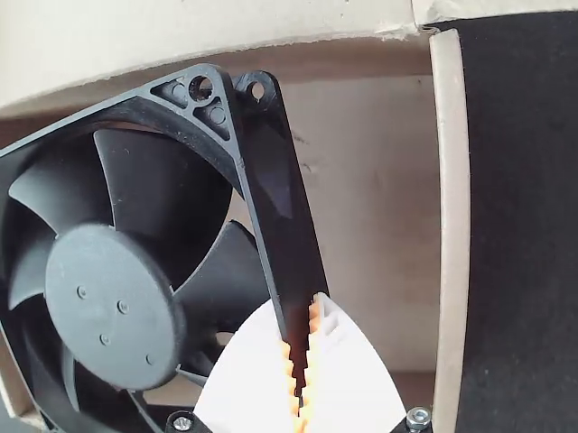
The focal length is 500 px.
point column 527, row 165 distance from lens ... 17.0 cm
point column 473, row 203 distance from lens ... 18.0 cm
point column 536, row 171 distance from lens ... 17.0 cm
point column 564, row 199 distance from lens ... 16.8 cm
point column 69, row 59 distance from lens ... 12.1 cm
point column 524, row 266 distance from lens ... 17.8 cm
